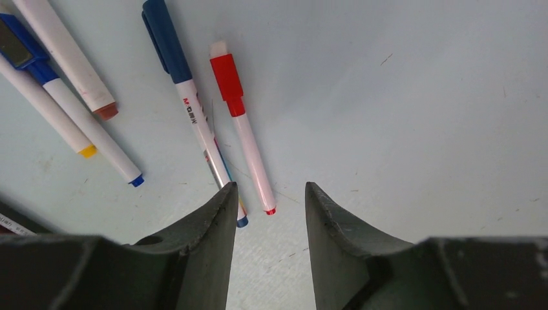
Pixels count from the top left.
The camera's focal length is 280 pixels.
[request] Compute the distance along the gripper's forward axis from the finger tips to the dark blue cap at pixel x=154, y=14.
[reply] 61 millimetres
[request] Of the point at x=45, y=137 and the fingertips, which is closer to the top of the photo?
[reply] the point at x=45, y=137
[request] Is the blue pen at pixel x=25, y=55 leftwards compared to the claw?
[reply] yes
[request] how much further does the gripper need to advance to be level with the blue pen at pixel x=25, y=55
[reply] 43 millimetres
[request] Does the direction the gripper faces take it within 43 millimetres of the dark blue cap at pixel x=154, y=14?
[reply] no
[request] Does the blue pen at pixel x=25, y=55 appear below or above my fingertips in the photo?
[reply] above
